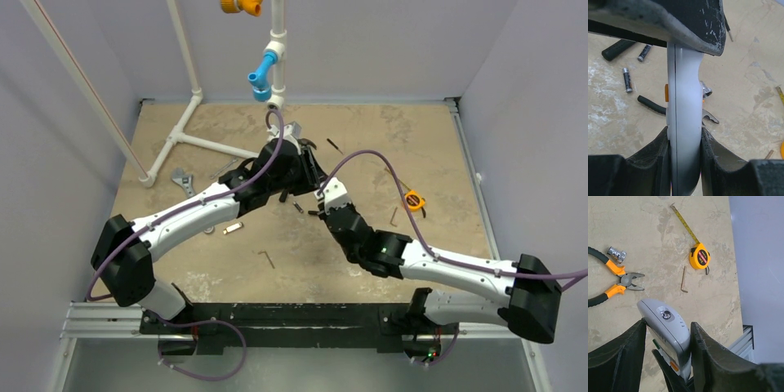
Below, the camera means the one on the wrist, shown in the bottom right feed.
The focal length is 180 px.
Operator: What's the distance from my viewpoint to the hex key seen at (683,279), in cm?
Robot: 43.4 cm
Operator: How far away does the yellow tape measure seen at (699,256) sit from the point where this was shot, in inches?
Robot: 17.6 in
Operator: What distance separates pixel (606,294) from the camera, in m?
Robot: 0.289 m
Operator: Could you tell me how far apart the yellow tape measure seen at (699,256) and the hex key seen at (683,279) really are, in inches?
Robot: 2.9 in
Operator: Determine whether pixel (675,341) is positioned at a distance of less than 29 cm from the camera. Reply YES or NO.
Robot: YES
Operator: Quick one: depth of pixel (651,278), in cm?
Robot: 36.9 cm
